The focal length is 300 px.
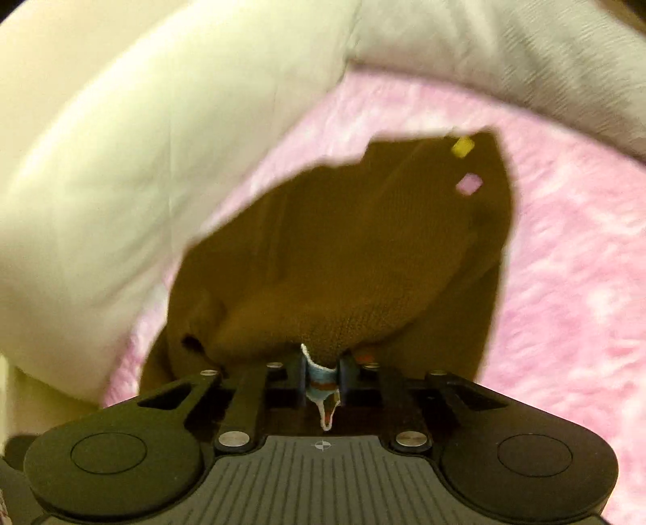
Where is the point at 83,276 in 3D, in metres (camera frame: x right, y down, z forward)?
(-0.332, -0.009, 0.338)

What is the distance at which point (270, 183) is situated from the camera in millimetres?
420

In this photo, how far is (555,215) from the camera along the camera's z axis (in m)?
0.230

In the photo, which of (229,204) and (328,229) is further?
(229,204)

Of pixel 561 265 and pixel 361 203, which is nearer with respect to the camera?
pixel 561 265

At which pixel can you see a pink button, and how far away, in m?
(468, 184), 0.267 m

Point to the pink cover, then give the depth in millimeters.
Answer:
(573, 263), 205 millimeters

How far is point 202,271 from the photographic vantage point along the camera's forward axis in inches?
13.93

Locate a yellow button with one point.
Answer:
(462, 146)

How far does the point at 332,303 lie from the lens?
0.803ft

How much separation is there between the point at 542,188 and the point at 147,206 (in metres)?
0.491

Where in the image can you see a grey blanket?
[505,49]

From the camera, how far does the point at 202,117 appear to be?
366 millimetres

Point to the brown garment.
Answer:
(363, 250)

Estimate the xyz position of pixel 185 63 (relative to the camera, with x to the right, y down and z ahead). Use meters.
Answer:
(-0.196, -0.327, 0.333)

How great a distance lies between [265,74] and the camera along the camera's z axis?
39.3 cm

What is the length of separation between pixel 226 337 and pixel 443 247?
20.0 cm

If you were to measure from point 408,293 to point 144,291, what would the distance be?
38.1cm

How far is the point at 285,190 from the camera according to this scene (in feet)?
1.193

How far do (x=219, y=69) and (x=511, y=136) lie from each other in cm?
41.7

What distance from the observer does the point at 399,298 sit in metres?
0.230

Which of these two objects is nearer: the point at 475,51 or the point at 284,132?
the point at 475,51
